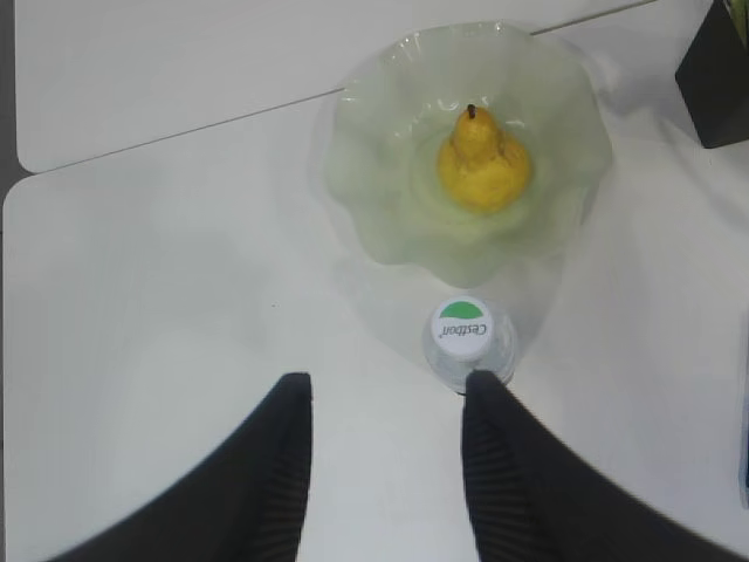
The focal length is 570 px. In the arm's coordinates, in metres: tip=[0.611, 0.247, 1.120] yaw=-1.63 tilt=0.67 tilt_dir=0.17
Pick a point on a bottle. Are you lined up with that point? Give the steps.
Bottle: at (469, 336)
Going straight down, the gripper lands at: (457, 427)
Gap right in the image ≈ 0.016 m
Gap up in the image ≈ 0.042 m
Image right, in the arm's axes = (cos(yaw), sin(yaw)) = (cos(-1.63), sin(-1.63)) = (-0.059, -0.998)
Image up, in the arm's axes = (-sin(yaw), cos(yaw)) = (0.998, -0.059)
Move = gap right × image right + gap up × image up = 0.016 × (-0.059, -0.998) + 0.042 × (0.998, -0.059) = (0.041, -0.018) m
New position = tip + move = (0.611, 0.247) + (0.041, -0.018) = (0.652, 0.229) m
Length of the move = √(0.041² + (-0.018)²) = 0.045 m
Lined up (within 0.02 m)? 0.045 ≥ 0.02, so no
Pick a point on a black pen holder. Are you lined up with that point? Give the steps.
Black pen holder: at (714, 70)
Going straight down, the gripper lands at: (457, 427)
Gap right in the image ≈ 0.195 m
Gap up in the image ≈ 0.248 m
Image right, in the arm's axes = (cos(yaw), sin(yaw)) = (cos(-1.63), sin(-1.63)) = (-0.059, -0.998)
Image up, in the arm's axes = (-sin(yaw), cos(yaw)) = (0.998, -0.059)
Move = gap right × image right + gap up × image up = 0.195 × (-0.059, -0.998) + 0.248 × (0.998, -0.059) = (0.236, -0.209) m
New position = tip + move = (0.611, 0.247) + (0.236, -0.209) = (0.847, 0.038) m
Length of the move = √(0.236² + (-0.209)²) = 0.315 m
Lined up (within 0.02 m)? 0.315 ≥ 0.02, so no
